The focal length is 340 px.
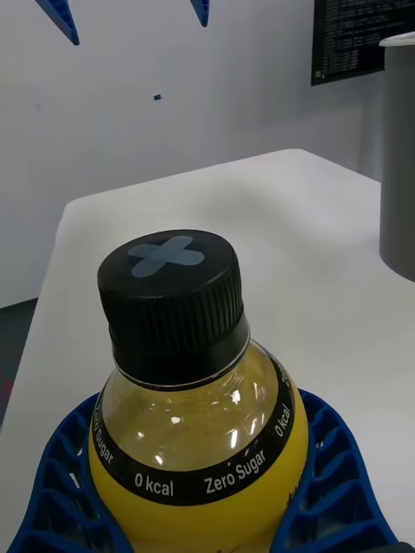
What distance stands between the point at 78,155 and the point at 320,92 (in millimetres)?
1221

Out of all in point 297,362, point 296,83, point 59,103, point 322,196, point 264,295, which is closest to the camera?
point 297,362

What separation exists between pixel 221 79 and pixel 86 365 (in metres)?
1.561

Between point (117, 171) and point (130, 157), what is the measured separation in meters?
0.092

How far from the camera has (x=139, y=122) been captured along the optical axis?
4.992 ft

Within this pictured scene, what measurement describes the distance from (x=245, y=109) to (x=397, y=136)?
57.82 inches

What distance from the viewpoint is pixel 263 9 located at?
1.437 meters

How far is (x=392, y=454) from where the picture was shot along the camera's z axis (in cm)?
23.0

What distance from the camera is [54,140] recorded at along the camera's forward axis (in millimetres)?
1460

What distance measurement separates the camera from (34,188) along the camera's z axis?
1.533m

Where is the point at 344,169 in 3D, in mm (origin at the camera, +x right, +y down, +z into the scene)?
(292, -228, 703)

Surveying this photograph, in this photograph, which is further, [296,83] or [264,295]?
[296,83]

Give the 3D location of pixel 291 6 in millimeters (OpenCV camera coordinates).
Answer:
(382, -1190, 1462)

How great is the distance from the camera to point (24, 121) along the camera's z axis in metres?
1.396

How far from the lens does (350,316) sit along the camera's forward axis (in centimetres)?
34.7

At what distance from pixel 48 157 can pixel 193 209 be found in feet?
3.745

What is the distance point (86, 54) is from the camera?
1345 millimetres

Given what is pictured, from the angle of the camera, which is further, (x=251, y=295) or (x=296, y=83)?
(x=296, y=83)

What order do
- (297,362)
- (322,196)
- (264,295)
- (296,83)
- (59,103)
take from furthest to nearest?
(296,83) > (59,103) > (322,196) > (264,295) > (297,362)

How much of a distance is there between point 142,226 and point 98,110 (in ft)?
3.606

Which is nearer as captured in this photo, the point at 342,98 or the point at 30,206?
the point at 30,206

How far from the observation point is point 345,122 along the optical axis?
5.931 ft

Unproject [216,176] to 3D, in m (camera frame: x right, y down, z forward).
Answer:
(0.029, -0.238, 0.788)
